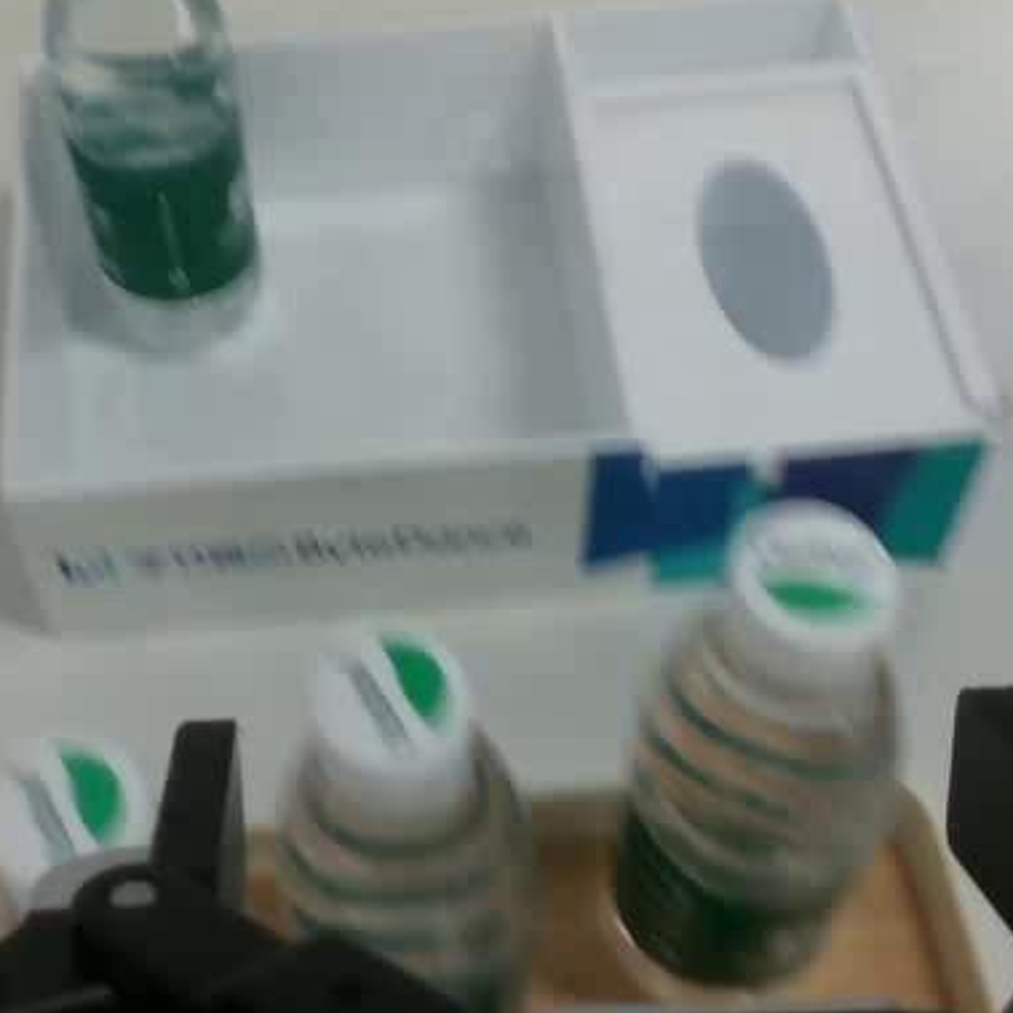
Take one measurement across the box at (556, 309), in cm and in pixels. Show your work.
Physical size ≈ 29.8 cm
Edges: (7, 356), (947, 276)
Size in pixels = sqrt((947 - 7)^2 + (356 - 276)^2) = 943 px
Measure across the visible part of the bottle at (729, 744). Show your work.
Physical size ≈ 5.4 cm
Edges: (641, 732), (892, 767)
Size in pixels = sqrt((892 - 641)^2 + (767 - 732)^2) = 253 px
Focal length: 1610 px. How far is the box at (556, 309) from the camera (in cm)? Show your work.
Distance from the camera = focal length * physical size / size in pixels = 1610 * 29.8 / 943 = 50.9 cm
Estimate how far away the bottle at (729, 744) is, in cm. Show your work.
Distance from the camera = focal length * physical size / size in pixels = 1610 * 5.4 / 253 = 34.4 cm
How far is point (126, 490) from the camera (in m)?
0.48
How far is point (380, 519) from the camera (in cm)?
50.4
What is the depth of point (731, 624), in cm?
34.2
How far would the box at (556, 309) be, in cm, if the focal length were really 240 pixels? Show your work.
Distance from the camera = focal length * physical size / size in pixels = 240 * 29.8 / 943 = 7.6 cm
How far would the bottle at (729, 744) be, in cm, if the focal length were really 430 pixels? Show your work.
Distance from the camera = focal length * physical size / size in pixels = 430 * 5.4 / 253 = 9.2 cm
